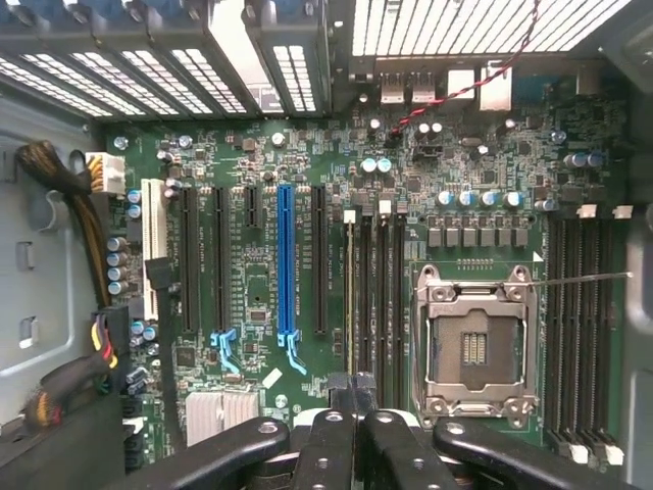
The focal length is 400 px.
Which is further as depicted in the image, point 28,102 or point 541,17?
point 28,102

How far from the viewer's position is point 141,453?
0.851 feet

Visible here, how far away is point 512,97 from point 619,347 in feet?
0.548

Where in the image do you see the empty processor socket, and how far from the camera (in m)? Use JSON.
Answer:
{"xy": [474, 347], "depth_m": 0.248}

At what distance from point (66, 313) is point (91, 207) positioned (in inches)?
2.48

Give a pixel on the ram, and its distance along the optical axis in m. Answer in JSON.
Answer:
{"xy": [350, 296], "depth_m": 0.249}

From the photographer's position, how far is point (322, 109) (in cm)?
23.7

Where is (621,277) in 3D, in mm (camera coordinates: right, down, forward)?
(183, 17, 245)

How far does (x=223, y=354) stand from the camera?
0.793 ft

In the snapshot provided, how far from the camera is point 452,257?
0.248m

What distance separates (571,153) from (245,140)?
20.0 cm

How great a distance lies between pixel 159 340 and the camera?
0.803ft

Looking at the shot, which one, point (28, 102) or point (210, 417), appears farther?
point (210, 417)

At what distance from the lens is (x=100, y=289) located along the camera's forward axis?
0.829ft

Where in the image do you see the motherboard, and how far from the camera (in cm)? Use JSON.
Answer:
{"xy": [255, 306], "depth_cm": 25.5}

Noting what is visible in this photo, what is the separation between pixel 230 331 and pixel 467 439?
0.183 m

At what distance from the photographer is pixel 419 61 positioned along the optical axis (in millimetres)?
213

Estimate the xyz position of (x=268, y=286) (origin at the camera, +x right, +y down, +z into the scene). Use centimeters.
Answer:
(-3.6, 2.3, 25.4)

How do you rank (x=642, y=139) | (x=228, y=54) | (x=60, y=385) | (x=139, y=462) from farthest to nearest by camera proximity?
(x=139, y=462) > (x=642, y=139) > (x=60, y=385) > (x=228, y=54)

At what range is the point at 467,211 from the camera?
9.69 inches
